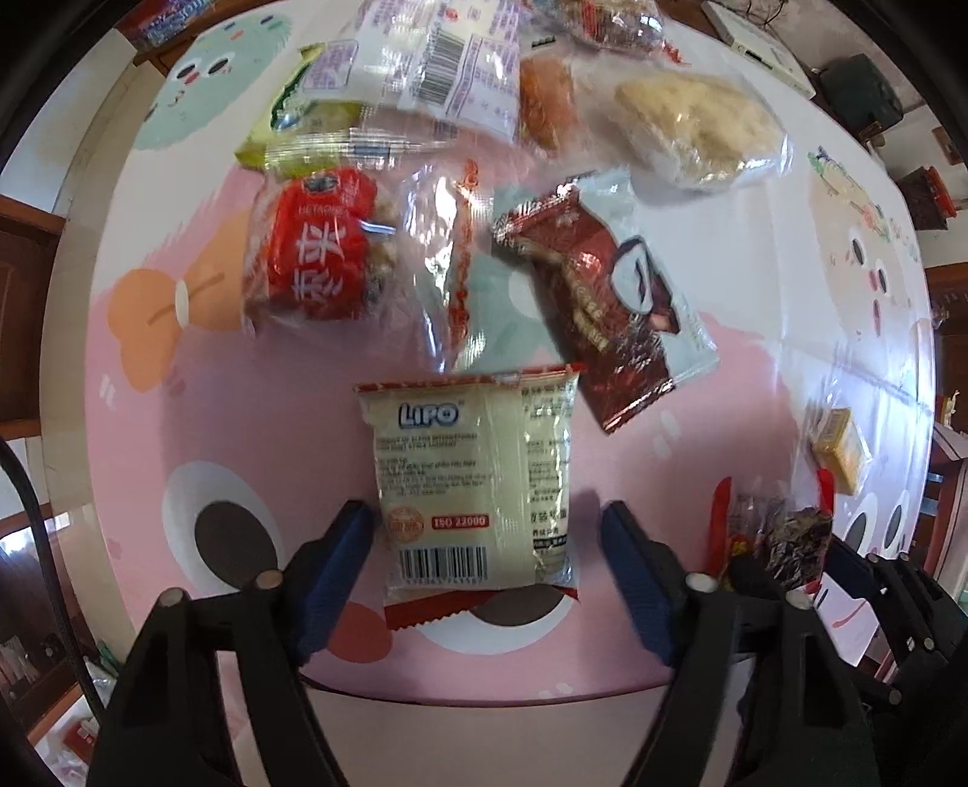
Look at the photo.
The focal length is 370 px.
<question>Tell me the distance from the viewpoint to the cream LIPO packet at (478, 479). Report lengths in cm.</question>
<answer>Roughly 9 cm from the viewpoint.</answer>
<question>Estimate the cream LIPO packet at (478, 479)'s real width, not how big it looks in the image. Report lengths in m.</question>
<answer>About 0.05 m.</answer>
